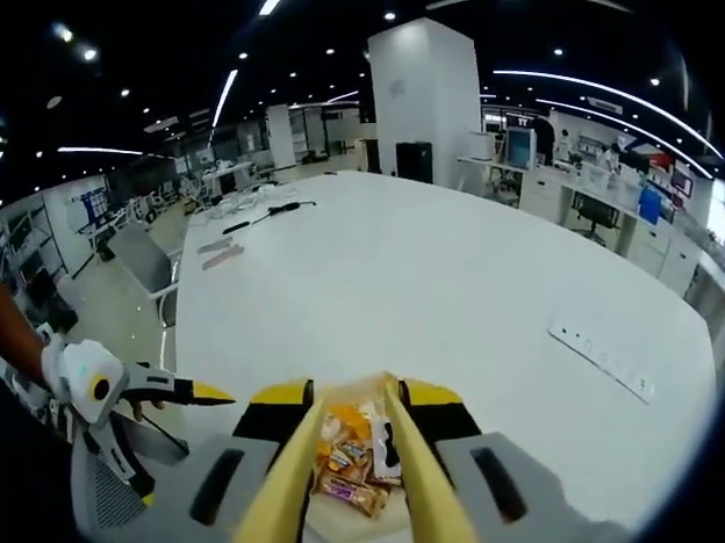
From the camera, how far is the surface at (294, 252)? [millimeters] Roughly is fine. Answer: Around 663 millimetres
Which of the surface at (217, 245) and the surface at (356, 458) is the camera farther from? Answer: The surface at (217, 245)
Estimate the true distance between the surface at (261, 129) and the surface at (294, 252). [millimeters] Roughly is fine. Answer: Around 6438 millimetres
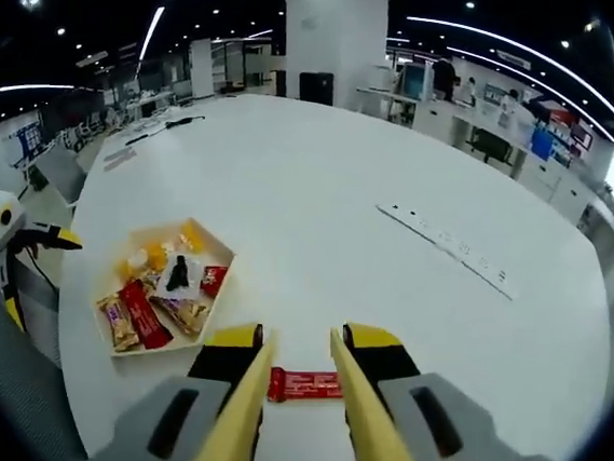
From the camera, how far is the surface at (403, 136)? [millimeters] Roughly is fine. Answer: Around 734 millimetres
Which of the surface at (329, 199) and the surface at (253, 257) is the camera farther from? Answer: The surface at (329, 199)
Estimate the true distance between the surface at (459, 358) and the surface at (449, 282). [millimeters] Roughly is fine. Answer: Around 113 millimetres
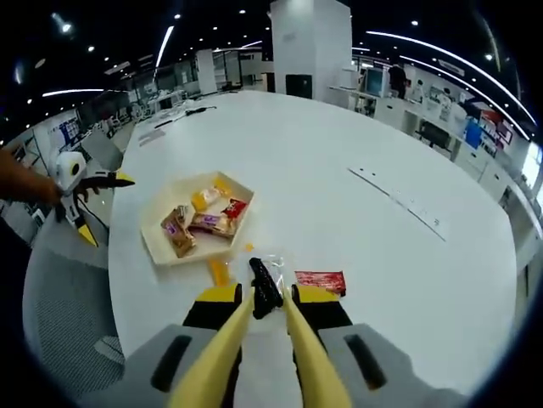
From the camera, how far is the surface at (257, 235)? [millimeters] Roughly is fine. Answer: Around 283 millimetres
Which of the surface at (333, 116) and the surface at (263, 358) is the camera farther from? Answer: The surface at (333, 116)
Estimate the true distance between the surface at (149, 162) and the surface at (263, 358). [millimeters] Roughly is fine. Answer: Around 638 millimetres
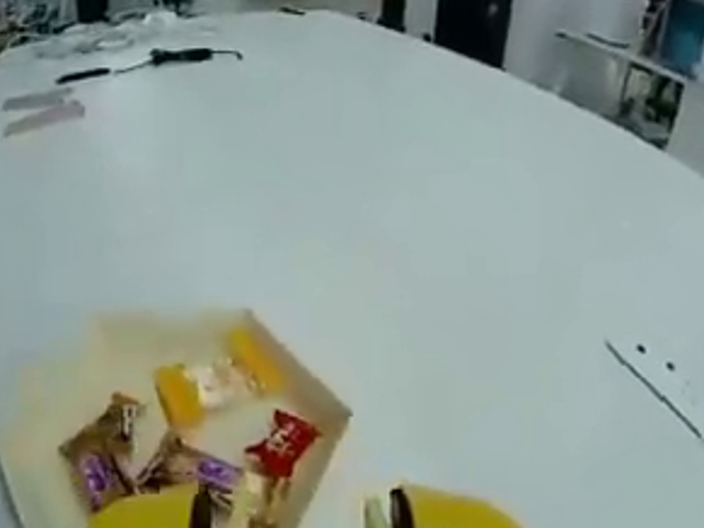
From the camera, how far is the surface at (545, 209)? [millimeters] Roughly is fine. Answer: Around 603 millimetres
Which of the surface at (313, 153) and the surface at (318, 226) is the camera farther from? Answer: The surface at (313, 153)
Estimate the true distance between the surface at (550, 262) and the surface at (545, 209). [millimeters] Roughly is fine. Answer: Around 121 millimetres
